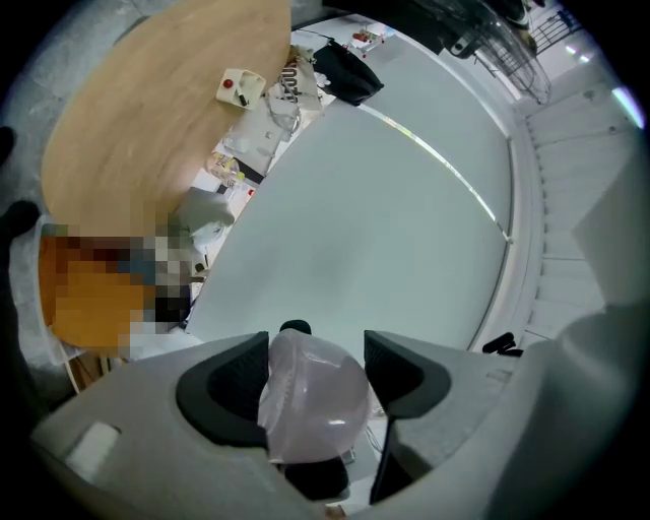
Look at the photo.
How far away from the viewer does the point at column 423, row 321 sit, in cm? about 81.8 cm
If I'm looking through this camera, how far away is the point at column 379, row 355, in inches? about 2.9 in
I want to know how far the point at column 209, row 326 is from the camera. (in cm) about 66.4 cm
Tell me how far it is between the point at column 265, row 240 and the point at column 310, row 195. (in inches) about 12.7 in
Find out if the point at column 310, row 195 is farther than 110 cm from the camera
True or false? false
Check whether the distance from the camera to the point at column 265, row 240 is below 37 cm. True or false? false
